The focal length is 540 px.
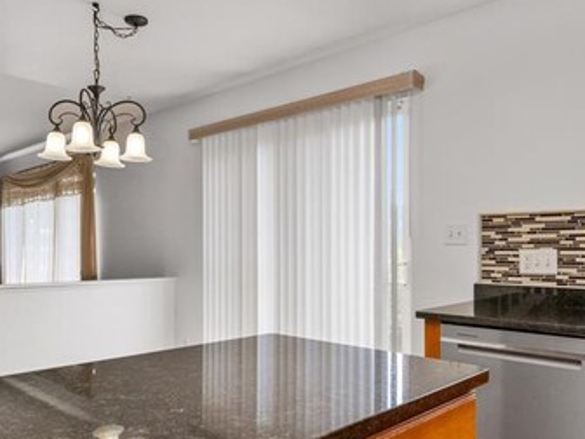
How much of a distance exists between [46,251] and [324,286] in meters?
4.10

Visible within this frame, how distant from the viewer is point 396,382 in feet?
3.94

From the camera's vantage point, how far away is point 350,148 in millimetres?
3182

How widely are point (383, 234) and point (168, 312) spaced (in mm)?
2271

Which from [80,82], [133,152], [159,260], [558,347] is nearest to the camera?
[558,347]

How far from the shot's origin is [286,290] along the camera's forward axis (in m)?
3.48

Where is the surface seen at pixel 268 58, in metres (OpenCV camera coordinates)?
(-0.16, -1.00, 3.44)

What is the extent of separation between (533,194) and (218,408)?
2072 millimetres

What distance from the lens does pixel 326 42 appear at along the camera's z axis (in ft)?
10.5

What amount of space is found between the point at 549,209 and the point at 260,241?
179 centimetres

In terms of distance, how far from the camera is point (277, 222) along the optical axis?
3.56 m

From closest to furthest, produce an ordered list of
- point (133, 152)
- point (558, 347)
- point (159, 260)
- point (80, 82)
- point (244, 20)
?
point (558, 347) → point (133, 152) → point (244, 20) → point (80, 82) → point (159, 260)

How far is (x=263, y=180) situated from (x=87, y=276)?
97.5 inches

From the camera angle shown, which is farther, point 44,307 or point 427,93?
point 44,307

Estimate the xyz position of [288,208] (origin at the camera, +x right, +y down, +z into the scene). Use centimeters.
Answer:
(-4, -7, 348)

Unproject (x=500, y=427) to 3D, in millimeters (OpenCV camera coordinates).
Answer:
(804, 815, 2114)

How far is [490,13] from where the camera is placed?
2769mm

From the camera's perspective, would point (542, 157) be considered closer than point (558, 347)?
No

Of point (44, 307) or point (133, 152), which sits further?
point (44, 307)

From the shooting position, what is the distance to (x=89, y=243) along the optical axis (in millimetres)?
5197

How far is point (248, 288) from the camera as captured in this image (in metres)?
3.76

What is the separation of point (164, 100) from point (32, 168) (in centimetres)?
300

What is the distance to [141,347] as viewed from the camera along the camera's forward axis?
4441mm
